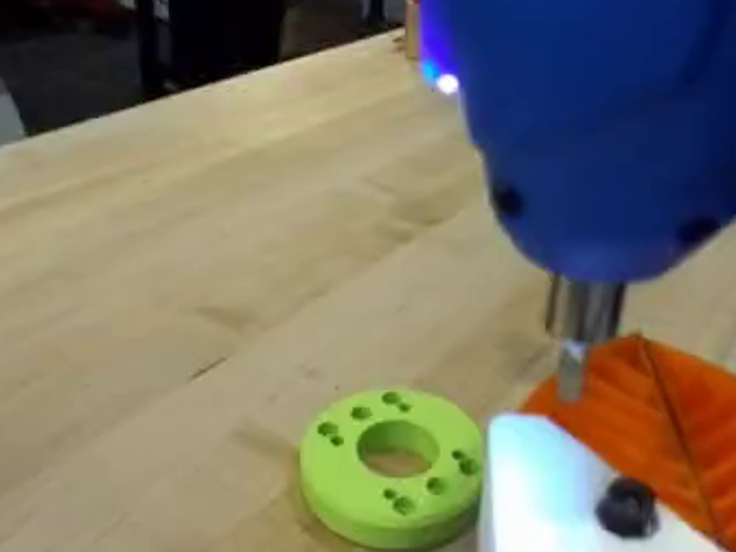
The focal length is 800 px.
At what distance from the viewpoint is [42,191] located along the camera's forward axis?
1.900 ft

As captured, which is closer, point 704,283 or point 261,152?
point 704,283

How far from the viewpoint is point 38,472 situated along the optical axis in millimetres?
370

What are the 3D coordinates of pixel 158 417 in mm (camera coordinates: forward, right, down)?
(402, -102, 70)

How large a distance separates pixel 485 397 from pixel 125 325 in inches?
8.03

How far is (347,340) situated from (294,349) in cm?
3.0

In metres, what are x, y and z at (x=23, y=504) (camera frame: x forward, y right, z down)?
(0.354, -0.147, 0.098)

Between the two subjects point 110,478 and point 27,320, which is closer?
point 110,478

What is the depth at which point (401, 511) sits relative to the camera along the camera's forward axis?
338 millimetres

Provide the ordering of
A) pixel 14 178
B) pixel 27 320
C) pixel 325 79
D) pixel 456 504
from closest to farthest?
1. pixel 456 504
2. pixel 27 320
3. pixel 14 178
4. pixel 325 79

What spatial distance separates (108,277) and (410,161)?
0.265 m

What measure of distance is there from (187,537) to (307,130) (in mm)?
423

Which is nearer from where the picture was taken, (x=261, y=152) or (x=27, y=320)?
(x=27, y=320)

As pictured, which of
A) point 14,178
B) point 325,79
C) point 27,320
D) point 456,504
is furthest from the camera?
point 325,79

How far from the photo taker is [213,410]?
0.406 m

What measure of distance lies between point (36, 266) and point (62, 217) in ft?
0.195

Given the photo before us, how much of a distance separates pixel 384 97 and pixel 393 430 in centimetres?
45.7

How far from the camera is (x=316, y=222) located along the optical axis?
1.861 ft

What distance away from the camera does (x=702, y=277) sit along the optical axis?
1.760ft

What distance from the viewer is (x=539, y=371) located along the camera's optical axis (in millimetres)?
442

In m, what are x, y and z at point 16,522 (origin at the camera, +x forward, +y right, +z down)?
(0.346, -0.146, 0.104)

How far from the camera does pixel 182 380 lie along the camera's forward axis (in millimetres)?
424

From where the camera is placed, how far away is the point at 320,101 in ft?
2.461
